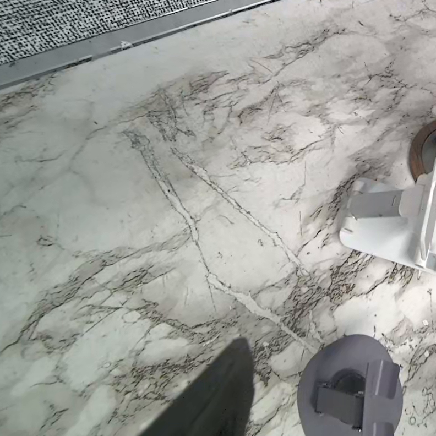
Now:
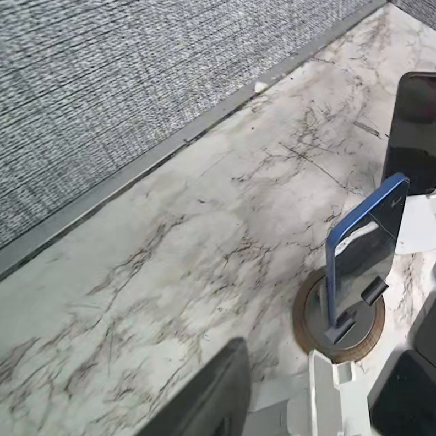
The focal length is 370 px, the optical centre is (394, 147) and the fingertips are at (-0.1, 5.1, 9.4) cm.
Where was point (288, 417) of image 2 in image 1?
[401, 202]
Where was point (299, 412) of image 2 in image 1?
[412, 201]
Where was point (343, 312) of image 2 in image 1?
out of view
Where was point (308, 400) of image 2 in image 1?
[424, 193]
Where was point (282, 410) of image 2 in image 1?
[396, 196]
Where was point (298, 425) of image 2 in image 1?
[409, 209]
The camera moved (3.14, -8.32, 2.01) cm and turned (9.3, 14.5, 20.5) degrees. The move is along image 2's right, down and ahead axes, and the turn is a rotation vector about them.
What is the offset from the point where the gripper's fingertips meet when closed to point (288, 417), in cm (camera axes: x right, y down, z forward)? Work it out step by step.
Match in image 1: (401, 202)
Lens distortion: small, but non-square pixels can throw off triangulation
Estimated depth ≈ 26.3 cm
Right of the camera ≈ -7.6 cm
Down from the camera ≈ 17.9 cm
From the fingertips = (right, down, depth) − fingertips = (-7.6, 17.9, 26.3) − (-0.1, 5.1, 9.4) = (-7.5, 12.8, 16.9) cm
Is that point where the fingertips would close? no
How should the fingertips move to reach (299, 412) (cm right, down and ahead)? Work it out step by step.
Match in image 1: (412, 201)
Lens distortion: small, but non-square pixels can throw off triangulation
Estimated depth ≈ 25.9 cm
Right of the camera ≈ -6.8 cm
Down from the camera ≈ 17.4 cm
From the fingertips = (right, down, depth) − fingertips = (-6.8, 17.4, 25.9) − (-0.1, 5.1, 9.4) = (-6.7, 12.3, 16.5) cm
Is that point where the fingertips would close? no
